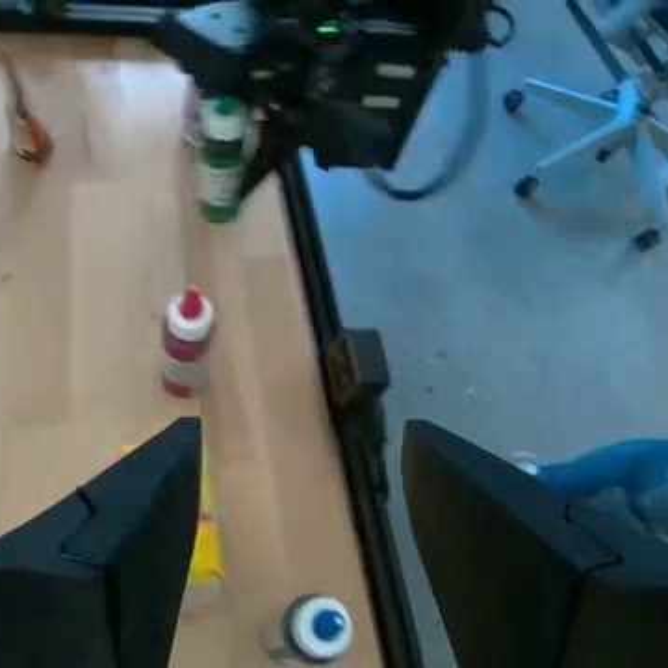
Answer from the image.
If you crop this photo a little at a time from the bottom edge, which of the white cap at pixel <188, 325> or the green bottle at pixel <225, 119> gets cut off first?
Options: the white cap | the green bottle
the white cap
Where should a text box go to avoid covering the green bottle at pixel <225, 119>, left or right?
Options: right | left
right
